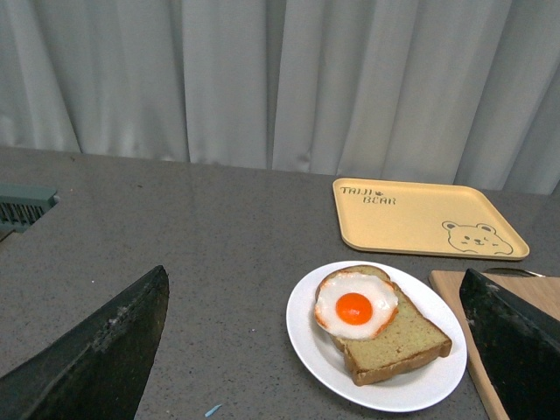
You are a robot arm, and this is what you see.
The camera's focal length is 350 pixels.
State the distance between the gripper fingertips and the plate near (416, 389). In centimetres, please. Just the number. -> 30.7
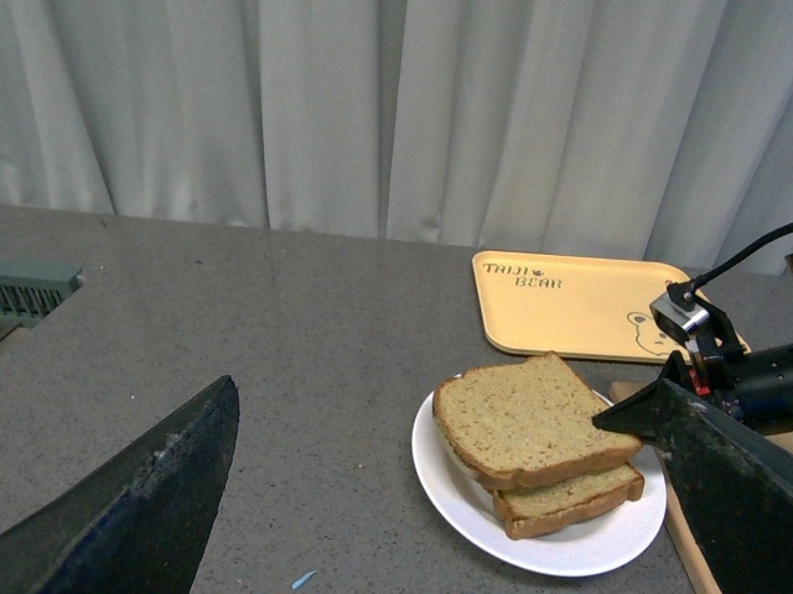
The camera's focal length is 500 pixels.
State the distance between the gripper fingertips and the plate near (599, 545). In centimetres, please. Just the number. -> 31.3
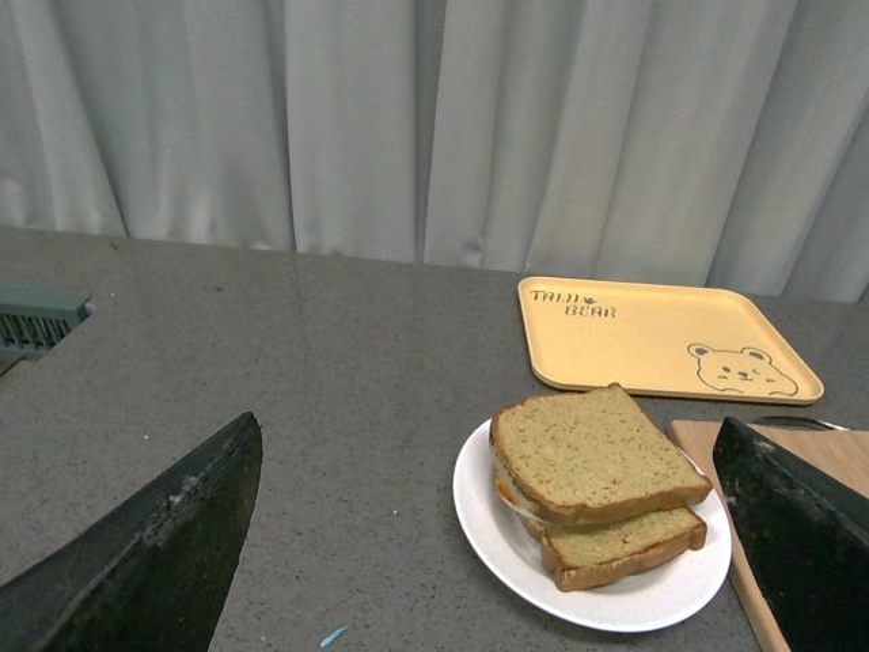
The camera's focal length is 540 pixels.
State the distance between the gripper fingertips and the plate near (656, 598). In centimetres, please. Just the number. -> 31.3
